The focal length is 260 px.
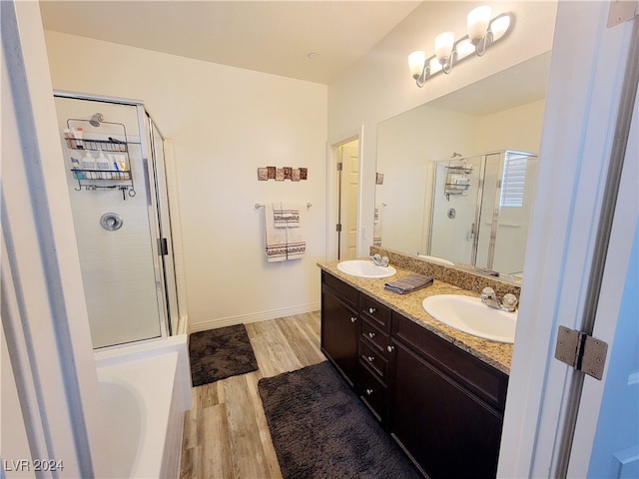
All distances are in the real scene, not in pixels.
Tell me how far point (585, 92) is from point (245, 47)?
245 centimetres

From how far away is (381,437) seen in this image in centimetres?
155

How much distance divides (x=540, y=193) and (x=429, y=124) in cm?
138

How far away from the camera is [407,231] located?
6.75ft

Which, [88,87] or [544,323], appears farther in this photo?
[88,87]

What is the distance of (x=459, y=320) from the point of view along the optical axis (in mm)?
1367

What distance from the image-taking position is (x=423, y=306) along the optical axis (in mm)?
1285

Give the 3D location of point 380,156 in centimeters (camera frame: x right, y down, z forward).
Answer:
(52, -71, 222)

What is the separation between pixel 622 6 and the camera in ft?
1.59

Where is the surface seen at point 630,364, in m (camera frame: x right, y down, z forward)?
(0.67, 0.27, 0.56)

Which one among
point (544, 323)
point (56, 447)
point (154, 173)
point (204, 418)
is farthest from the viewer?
point (154, 173)

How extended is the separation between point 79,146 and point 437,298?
2.68 m

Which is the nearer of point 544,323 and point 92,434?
point 92,434

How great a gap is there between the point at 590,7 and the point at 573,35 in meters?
0.04

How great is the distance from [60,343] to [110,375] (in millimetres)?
1344

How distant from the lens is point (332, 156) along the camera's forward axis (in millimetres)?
3000

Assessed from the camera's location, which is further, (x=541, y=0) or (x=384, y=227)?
(x=384, y=227)

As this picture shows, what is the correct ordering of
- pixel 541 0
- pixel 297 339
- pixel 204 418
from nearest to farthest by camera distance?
pixel 541 0, pixel 204 418, pixel 297 339

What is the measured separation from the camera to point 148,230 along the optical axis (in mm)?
2137

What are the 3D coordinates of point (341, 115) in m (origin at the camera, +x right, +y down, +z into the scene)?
(0.23, -1.29, 2.70)

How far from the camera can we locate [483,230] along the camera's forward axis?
151 cm

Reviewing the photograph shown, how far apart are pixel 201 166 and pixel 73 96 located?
1.02 meters

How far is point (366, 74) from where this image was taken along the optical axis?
2301 mm
